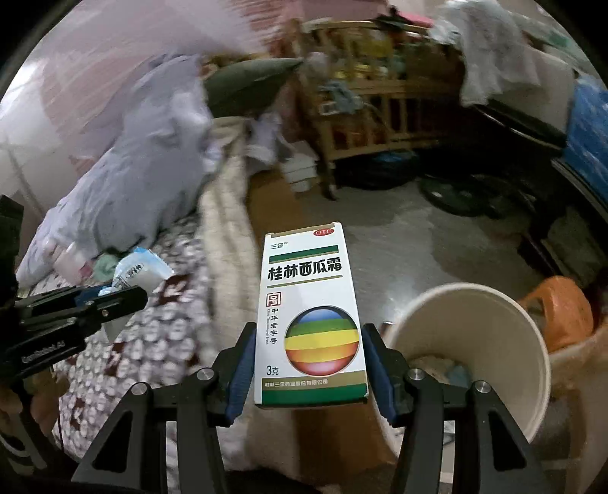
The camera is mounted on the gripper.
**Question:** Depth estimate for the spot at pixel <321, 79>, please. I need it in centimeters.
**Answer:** That's 65.5 centimeters.

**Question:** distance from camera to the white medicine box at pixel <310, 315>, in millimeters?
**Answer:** The white medicine box at pixel <310, 315> sits about 105 millimeters away.

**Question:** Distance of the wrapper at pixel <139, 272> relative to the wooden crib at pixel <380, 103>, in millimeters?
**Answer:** I'd say 1020 millimeters.

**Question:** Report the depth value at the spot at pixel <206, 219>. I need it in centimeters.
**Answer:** Looks like 28.2 centimeters.

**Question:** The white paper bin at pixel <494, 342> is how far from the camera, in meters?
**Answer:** Depth: 0.278 meters.

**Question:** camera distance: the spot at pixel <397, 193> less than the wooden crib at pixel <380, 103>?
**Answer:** No.

